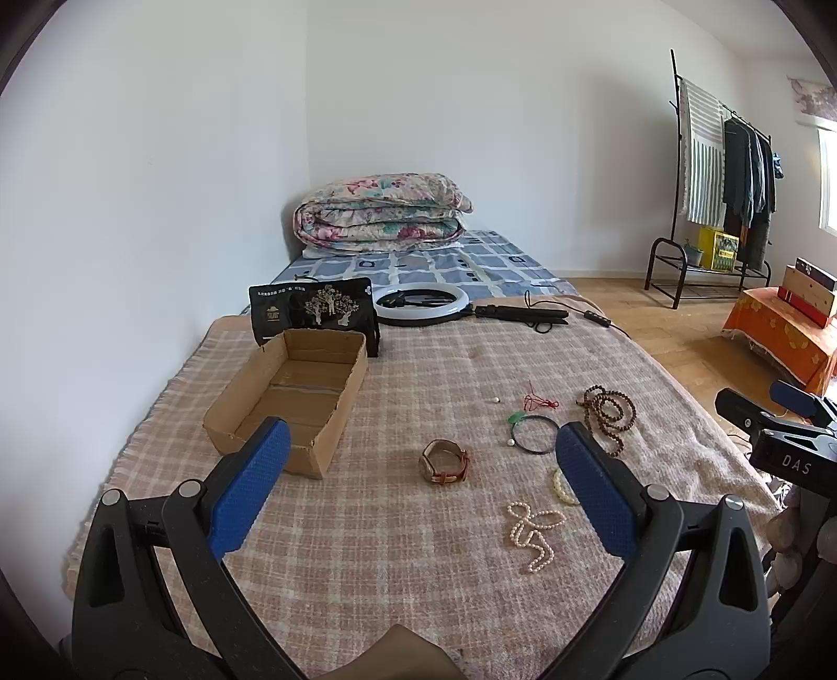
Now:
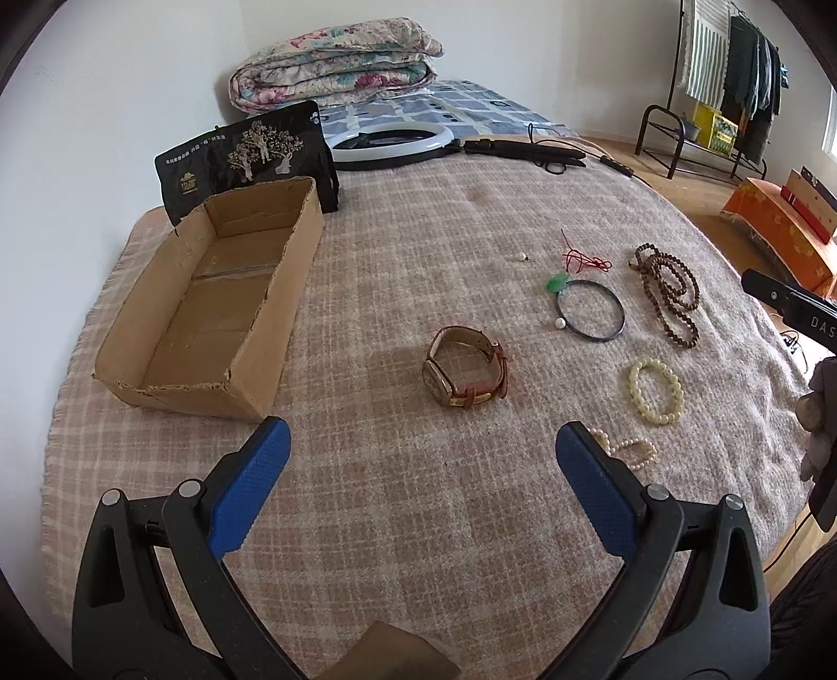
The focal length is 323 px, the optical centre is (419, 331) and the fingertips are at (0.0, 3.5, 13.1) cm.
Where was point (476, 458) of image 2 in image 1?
[442, 510]
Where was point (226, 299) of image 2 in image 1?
[297, 404]
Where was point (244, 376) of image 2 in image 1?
[318, 448]
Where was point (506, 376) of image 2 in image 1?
[467, 468]
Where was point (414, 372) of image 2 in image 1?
[414, 463]
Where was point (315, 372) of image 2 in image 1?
[354, 456]
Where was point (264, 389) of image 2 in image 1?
[324, 460]
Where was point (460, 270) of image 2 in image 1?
[452, 407]
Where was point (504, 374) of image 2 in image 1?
[465, 467]
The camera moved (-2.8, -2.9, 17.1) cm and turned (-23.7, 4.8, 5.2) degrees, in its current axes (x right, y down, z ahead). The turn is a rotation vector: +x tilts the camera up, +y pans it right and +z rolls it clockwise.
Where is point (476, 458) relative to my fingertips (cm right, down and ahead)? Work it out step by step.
In image 1: (442, 510)
Lens distortion: too large to triangulate
Depth by eye ≈ 19.0 cm
Right of the camera ≈ 3.6 cm
Down from the camera ≈ 8.0 cm
From the fingertips = (right, down, depth) − fingertips = (3.6, 8.0, 19.0) − (0.0, 3.5, 13.1) = (3.6, 4.5, 5.9) cm
Between the fingers? no
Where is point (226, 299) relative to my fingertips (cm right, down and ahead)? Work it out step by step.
In image 1: (297, 404)
Lens distortion: too large to triangulate
Depth by eye ≈ 29.0 cm
Right of the camera ≈ -19.9 cm
Down from the camera ≈ -3.3 cm
From the fingertips = (right, down, depth) − fingertips = (-19.9, -3.3, 29.0) − (0.0, 3.5, 13.1) = (-19.9, -6.8, 15.9) cm
Between the fingers? no
